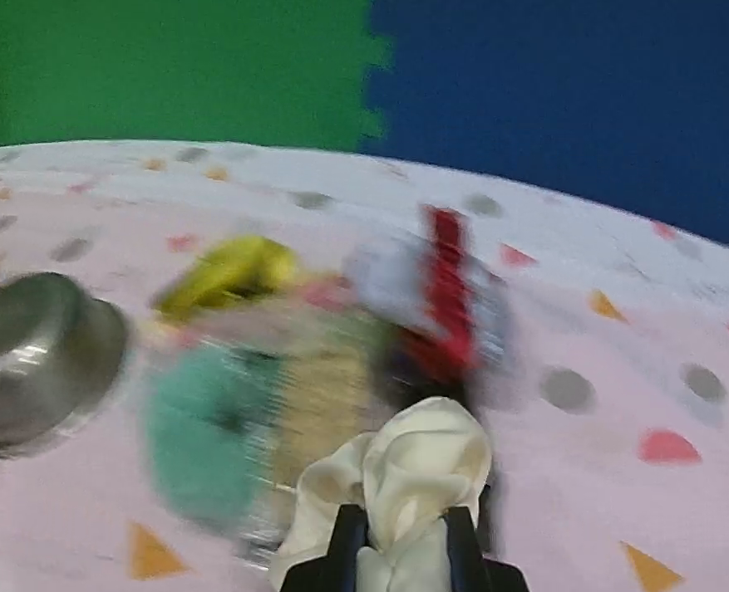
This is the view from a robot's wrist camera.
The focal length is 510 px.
<question>Could you estimate how far the point at 241,41 is from the camera?
A. 28.3 in
B. 11.7 in
C. 7.5 in
D. 18.2 in</question>
<answer>D</answer>
<question>Depth-wise, the point at 3,275 or the point at 684,436: which comes first?
A. the point at 684,436
B. the point at 3,275</question>
<answer>A</answer>
<question>So how far away from us is the point at 592,320 in this picture?
A. 4.3 in
B. 12.2 in
C. 8.6 in
D. 6.1 in</question>
<answer>B</answer>
<question>Give me the range from the camera to the point at 31,222.
A. 32.7 in
B. 16.1 in</question>
<answer>B</answer>
